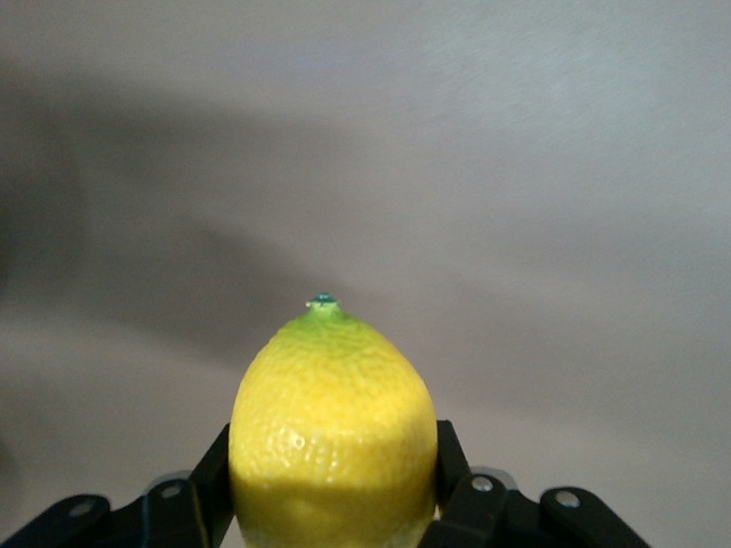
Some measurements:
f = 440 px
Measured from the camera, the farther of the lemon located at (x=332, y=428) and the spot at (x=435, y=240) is the spot at (x=435, y=240).
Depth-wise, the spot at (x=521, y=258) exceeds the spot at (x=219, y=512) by 123 mm.
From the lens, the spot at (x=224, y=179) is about 232 mm away.
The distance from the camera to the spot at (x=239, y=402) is 120 mm.
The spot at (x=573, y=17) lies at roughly 203 mm from the camera.
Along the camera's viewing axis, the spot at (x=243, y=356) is 273 mm out.
